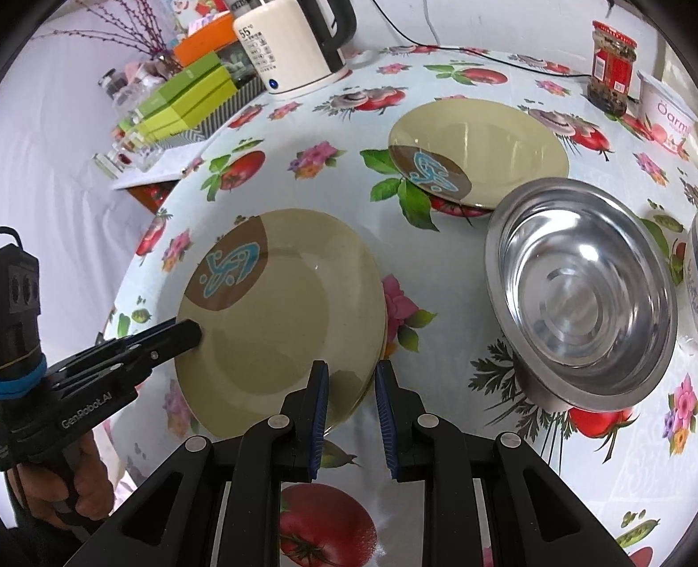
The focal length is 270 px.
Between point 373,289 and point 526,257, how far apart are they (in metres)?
0.10

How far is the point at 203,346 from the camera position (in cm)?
16.6

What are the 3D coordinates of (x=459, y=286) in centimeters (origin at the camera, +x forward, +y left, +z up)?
(15.2, -6.5, -0.1)

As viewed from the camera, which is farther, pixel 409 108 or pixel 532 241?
pixel 409 108

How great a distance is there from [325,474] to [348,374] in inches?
2.53

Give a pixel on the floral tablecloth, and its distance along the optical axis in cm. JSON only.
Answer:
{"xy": [304, 187], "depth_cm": 23.3}

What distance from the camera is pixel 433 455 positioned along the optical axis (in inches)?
2.35

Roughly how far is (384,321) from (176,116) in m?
0.54

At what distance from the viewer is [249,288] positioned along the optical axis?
6.93 inches

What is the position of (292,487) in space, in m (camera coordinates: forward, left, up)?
(0.126, 0.034, -0.120)

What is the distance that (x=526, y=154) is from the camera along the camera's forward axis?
0.17m

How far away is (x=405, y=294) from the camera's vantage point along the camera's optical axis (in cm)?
16.0

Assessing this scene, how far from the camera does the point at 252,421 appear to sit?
13.2cm

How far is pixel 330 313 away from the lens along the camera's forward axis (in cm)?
14.9

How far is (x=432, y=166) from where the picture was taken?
0.599ft

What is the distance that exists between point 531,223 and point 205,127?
51.9cm

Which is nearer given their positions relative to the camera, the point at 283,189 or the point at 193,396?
the point at 193,396

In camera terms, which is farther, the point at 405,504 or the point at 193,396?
the point at 193,396
